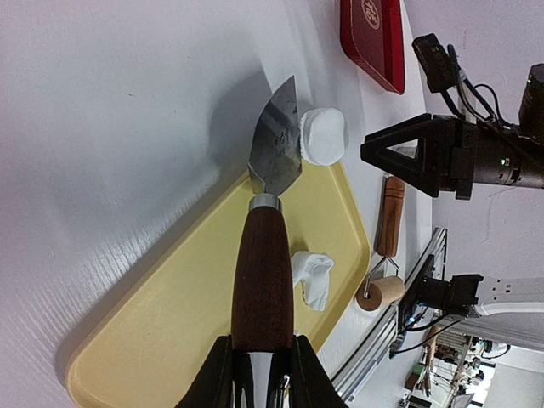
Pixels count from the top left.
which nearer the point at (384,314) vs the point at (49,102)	The point at (49,102)
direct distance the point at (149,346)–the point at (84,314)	0.053 meters
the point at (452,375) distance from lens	2.058 meters
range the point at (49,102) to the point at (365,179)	0.341 meters
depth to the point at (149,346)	0.176 meters
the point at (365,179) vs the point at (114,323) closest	The point at (114,323)
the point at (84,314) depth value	0.147 meters
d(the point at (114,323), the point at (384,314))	0.452 meters
